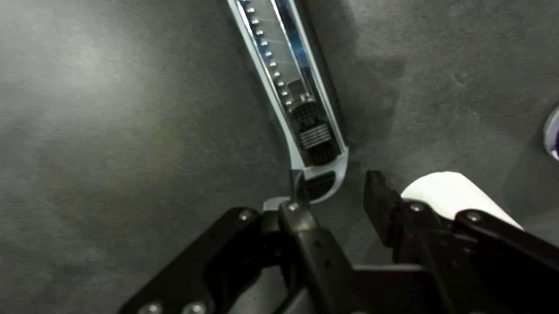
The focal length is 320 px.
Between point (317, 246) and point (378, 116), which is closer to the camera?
point (317, 246)

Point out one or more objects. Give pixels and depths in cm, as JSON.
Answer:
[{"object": "box cutter", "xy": [300, 93], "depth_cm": 15.8}, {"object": "white roll", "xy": [453, 196], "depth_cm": 17.4}, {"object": "dark counter", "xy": [131, 131], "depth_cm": 17.9}, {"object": "black button", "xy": [315, 134], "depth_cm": 16.5}]

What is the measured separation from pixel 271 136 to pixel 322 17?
0.222 feet

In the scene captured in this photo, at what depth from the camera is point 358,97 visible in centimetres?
17.6

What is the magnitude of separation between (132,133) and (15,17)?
7.4cm

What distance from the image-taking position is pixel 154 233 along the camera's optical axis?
0.685ft

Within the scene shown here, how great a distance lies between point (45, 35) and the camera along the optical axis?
0.516 feet

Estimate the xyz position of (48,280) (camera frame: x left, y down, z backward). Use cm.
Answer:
(16.0, 8.5, -22.1)

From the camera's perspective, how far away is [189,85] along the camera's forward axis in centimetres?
17.0

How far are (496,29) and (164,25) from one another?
0.549 feet

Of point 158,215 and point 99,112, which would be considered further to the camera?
point 158,215

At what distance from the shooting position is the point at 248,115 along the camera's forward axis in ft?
0.585

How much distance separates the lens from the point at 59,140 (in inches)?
7.09

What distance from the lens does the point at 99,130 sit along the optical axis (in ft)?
0.586

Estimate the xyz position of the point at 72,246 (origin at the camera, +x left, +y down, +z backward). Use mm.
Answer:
(136, 59, -210)

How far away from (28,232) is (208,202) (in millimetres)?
117

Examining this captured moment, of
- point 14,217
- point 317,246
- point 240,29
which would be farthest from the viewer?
point 14,217

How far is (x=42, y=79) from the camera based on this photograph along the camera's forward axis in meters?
0.166
